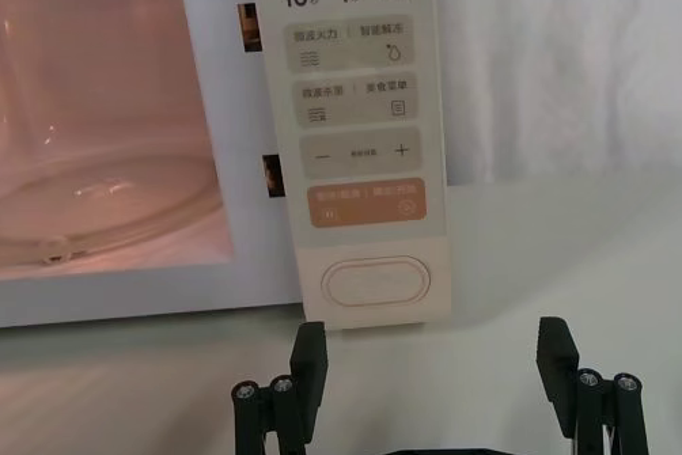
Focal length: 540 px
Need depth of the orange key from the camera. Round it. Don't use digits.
Twenty-seven centimetres

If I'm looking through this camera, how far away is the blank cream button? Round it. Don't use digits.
Twenty-eight centimetres

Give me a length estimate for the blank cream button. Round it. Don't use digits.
Six centimetres

